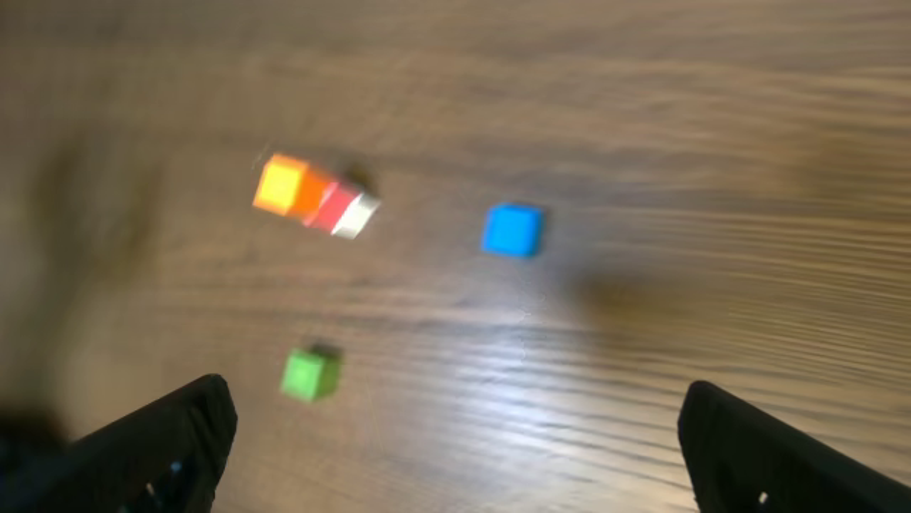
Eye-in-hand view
**Question:** If something is placed just left of the blue cube near x=514, y=220 in the picture, is it on the side of the blue cube near x=514, y=220 that faces the green cube near x=311, y=368?
**Answer:** Yes

**Question:** If every pixel's y is replaced by the image height minus y, which side of the blue cube near x=514, y=220 does the green cube near x=311, y=368 land on, right or left?
**Answer:** Left

**Question:** In a NumPy image array indexed as img[row, col] with row 0 at the top, is the row index of the green cube near x=311, y=368 smaller than that of the blue cube near x=514, y=220?
**Answer:** No

**Question:** Treating the picture as a map oriented with north at the top, which is further south: the green cube near x=311, y=368 or the blue cube near x=514, y=220?
**Answer:** The green cube

